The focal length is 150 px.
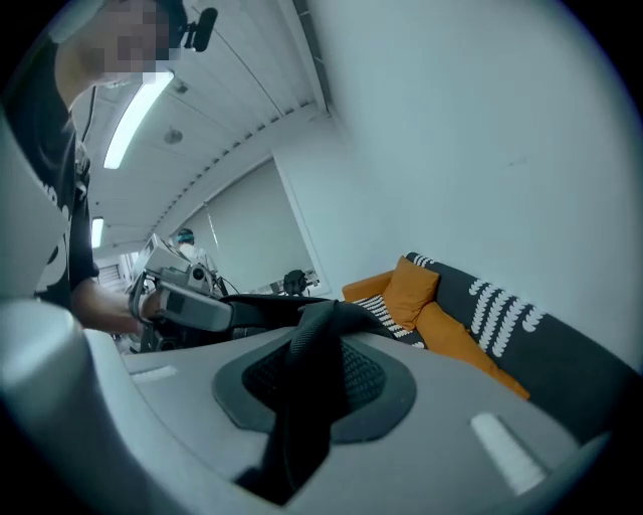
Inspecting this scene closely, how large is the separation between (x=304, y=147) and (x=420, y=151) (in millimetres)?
1642

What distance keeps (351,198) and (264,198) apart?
1.268 m

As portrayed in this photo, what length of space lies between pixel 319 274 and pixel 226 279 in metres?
1.813

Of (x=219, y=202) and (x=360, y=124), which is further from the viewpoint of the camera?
(x=219, y=202)

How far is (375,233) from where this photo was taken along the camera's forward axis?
5.662 ft

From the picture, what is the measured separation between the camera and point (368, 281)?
120.5 cm

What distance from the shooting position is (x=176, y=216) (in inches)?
95.74

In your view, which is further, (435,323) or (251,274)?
(251,274)

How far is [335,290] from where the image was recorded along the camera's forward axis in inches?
76.72

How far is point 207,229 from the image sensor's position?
2.480 m

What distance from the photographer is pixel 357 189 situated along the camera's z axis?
1691 mm

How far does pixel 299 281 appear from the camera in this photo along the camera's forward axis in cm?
210.2

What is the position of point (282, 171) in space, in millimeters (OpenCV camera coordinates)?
(-457, -1082, 1853)

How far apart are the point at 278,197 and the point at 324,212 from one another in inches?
29.73

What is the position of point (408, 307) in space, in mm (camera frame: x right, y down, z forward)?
(485, 287, 722)

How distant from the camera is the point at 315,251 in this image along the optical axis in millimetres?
1923

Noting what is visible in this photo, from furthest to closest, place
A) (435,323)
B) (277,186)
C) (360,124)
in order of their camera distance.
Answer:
1. (277,186)
2. (360,124)
3. (435,323)
